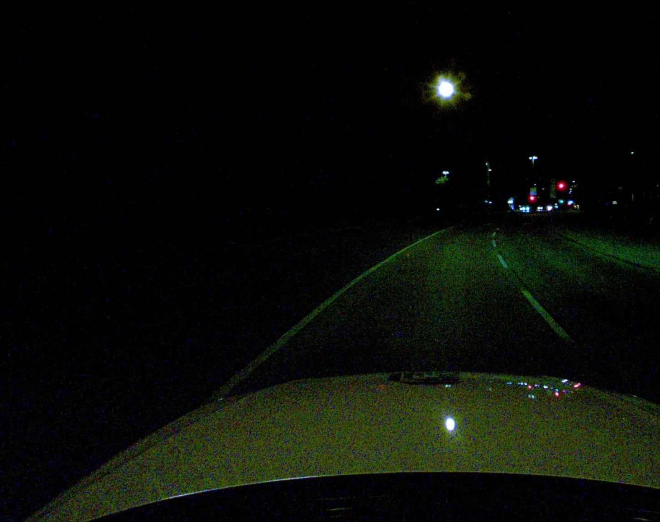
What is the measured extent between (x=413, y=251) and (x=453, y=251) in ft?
4.62

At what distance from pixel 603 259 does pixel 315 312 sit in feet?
29.5

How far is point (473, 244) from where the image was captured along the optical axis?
56.5 ft

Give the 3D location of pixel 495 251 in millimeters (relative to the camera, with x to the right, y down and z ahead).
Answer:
(5550, -244, 14170)

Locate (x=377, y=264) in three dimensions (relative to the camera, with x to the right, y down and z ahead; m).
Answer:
(1.29, 0.10, 11.83)

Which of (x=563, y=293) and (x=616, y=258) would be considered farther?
(x=616, y=258)

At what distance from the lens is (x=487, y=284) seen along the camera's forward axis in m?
8.41

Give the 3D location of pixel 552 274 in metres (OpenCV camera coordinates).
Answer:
(4.90, 0.35, 9.14)

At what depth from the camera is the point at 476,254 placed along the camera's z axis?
13.7 m

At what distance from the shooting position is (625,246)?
42.5 feet

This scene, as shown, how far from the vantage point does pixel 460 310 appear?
641cm

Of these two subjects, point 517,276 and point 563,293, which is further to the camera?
point 517,276

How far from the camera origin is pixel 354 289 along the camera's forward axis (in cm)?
829

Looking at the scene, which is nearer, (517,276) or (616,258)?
(517,276)

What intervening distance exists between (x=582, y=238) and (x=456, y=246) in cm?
534

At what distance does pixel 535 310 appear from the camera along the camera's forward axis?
6.09 m

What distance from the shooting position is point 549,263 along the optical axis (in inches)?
425

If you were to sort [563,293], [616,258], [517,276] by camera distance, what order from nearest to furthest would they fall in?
[563,293]
[517,276]
[616,258]

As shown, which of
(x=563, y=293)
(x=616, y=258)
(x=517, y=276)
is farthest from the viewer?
(x=616, y=258)

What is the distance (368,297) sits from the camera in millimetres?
7671

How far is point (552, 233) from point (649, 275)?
15.1 m

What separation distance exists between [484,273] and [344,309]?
4.38 meters

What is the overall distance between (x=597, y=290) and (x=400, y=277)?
3996 millimetres
